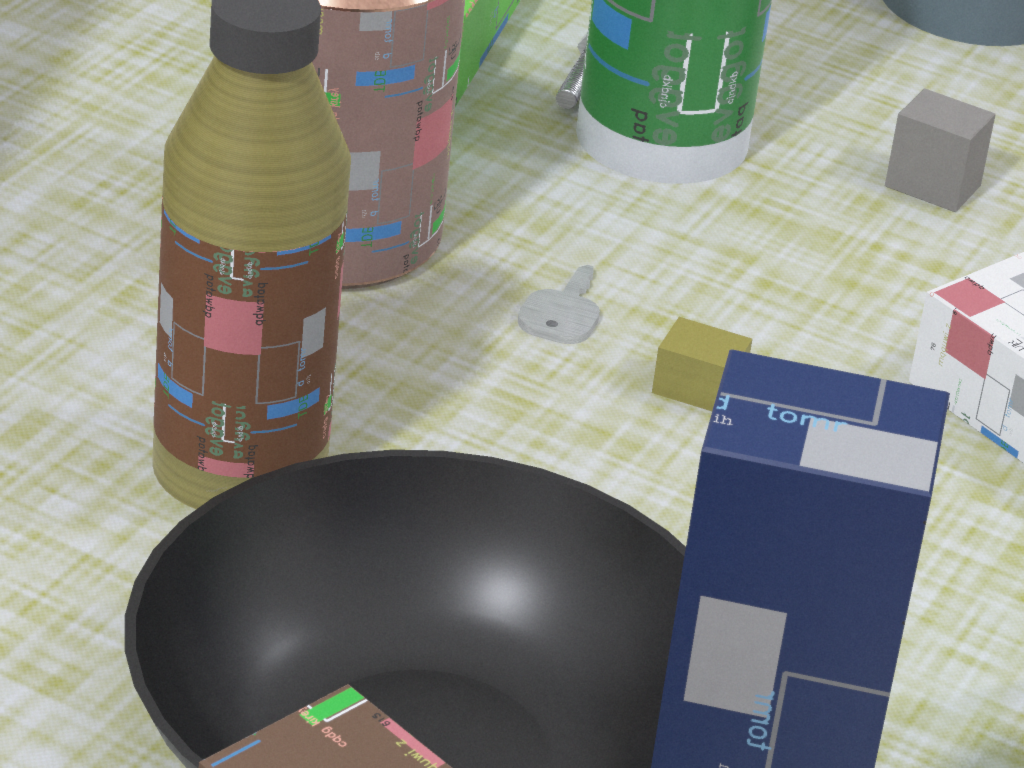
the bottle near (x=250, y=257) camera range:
91.4cm
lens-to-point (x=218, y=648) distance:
89.1cm
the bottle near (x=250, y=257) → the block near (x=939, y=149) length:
31.6cm
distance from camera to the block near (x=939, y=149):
113.5cm
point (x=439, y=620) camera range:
92.3cm
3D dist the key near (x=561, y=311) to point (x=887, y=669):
36.5cm
